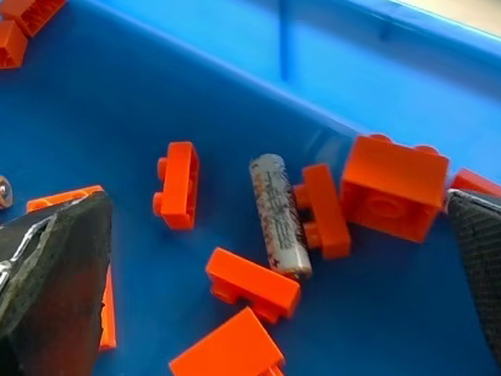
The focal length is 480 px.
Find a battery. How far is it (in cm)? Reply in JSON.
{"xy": [279, 214], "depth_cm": 16.5}
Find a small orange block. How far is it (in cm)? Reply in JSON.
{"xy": [235, 359], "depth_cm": 14.2}
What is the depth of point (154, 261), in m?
0.177
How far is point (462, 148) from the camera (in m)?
0.158
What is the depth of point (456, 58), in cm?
14.0
